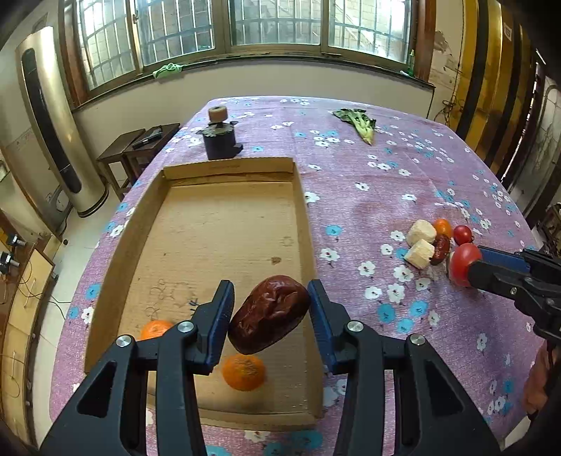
Question: Is the spot at pixel x=434, y=247 nearer the camera than the spot at pixel x=217, y=310, or is it the reverse?
Answer: the spot at pixel x=217, y=310

Question: At what distance from the camera does the spot at pixel x=128, y=301 appear?
Answer: 19.3 cm

Question: Depth estimate for the spot at pixel x=252, y=91, please.
Answer: 111.1 cm

